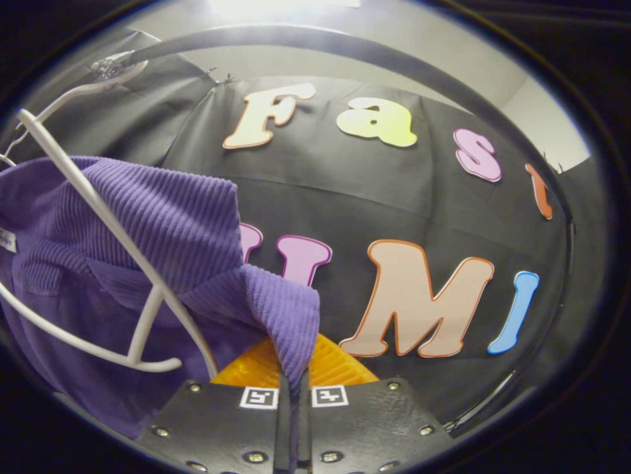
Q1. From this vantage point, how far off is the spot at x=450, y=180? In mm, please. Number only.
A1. 459

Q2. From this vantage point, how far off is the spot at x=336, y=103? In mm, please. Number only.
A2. 574

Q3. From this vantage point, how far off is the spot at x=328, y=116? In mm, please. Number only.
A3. 553

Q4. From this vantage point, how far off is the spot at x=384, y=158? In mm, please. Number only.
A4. 484

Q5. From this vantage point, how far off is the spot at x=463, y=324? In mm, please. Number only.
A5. 366

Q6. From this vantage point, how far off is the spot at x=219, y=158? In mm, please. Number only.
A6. 543

